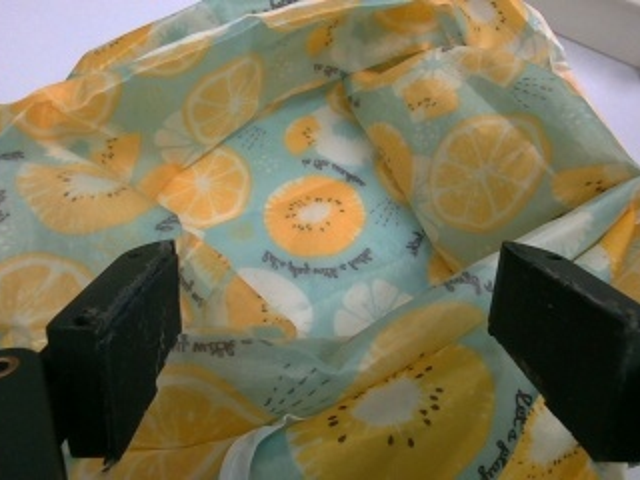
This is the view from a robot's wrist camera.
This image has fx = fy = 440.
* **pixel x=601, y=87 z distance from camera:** 27.2 centimeters.
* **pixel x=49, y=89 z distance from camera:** 16.1 centimeters.
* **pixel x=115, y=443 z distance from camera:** 6.5 centimeters.
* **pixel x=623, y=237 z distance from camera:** 13.3 centimeters.
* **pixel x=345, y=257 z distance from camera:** 19.9 centimeters.
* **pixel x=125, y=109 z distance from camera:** 17.2 centimeters.
